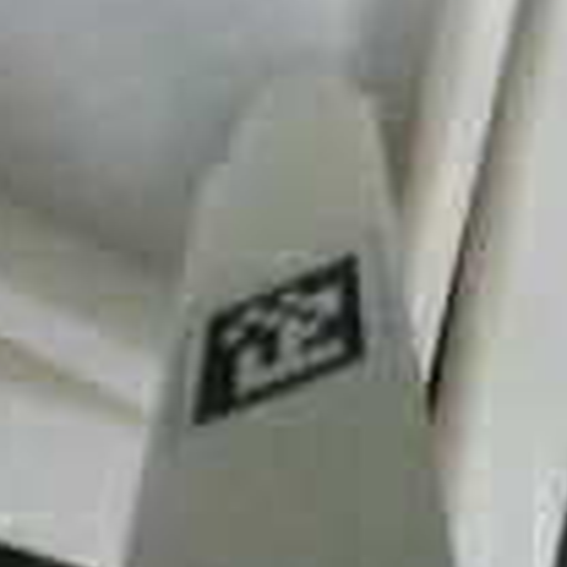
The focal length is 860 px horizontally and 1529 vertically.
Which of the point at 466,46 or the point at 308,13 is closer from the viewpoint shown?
the point at 466,46

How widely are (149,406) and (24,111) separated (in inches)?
1.86

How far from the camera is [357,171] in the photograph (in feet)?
0.46

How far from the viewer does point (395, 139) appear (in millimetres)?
186

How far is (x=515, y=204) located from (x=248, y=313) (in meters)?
0.07

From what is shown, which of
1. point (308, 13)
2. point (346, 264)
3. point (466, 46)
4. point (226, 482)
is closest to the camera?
point (226, 482)

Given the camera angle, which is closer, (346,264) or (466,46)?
(346,264)

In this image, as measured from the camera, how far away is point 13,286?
6.64 inches

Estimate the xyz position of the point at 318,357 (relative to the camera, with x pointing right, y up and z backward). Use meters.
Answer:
(0.004, -0.005, -0.102)

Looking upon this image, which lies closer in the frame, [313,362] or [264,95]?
[313,362]

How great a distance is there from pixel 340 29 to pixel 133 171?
0.05 m

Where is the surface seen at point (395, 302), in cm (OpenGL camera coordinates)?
(1.4, -0.1, -10.7)

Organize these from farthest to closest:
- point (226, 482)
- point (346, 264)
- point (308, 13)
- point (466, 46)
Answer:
point (308, 13)
point (466, 46)
point (346, 264)
point (226, 482)

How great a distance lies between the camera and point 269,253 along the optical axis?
12.8cm

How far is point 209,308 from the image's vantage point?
0.12 m

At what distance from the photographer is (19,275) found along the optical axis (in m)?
0.17

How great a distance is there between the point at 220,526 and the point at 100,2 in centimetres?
11.0

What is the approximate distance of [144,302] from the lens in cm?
18.1

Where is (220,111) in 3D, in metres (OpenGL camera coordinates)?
(-0.013, 0.021, -0.185)

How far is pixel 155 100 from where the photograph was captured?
0.18 metres

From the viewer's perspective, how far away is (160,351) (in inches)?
6.81

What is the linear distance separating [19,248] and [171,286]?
33mm
